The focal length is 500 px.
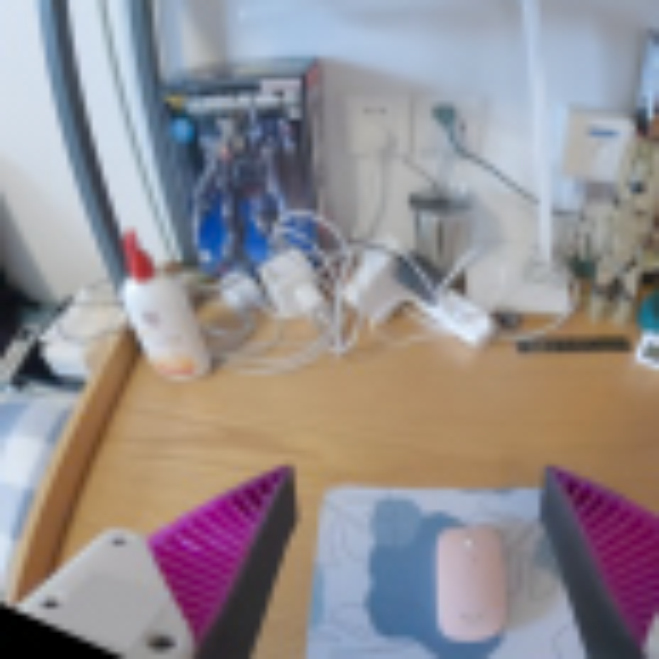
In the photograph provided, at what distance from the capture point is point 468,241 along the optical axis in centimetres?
64.7

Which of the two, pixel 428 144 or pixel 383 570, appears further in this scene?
pixel 428 144

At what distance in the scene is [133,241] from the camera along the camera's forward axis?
19.63 inches

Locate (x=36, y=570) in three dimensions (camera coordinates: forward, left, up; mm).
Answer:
(416, 332, -268)

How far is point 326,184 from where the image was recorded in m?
0.678

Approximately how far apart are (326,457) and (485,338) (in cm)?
23.9

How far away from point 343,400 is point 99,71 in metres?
0.602

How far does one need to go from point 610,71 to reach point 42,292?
1.160m

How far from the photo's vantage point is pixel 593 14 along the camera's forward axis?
1.487 ft

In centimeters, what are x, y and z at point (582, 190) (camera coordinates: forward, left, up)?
(59.7, -34.2, 18.8)

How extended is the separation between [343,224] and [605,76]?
0.431 meters

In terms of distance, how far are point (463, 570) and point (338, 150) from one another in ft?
1.770

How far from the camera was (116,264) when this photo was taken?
0.563 meters

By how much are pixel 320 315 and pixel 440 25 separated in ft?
1.298

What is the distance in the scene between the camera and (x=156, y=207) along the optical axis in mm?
756

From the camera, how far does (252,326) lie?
2.222 feet

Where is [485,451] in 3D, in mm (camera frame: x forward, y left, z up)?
(497, -161, -132)

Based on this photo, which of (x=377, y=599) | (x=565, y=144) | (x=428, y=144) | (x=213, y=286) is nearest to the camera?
(x=377, y=599)

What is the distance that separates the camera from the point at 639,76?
0.487 meters

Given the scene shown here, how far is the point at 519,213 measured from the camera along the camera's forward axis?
26.25 inches

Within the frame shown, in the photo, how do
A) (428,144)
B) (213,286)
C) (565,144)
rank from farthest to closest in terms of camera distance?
(213,286) → (428,144) → (565,144)

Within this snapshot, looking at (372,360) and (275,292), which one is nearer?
(372,360)

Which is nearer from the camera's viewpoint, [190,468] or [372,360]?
[190,468]
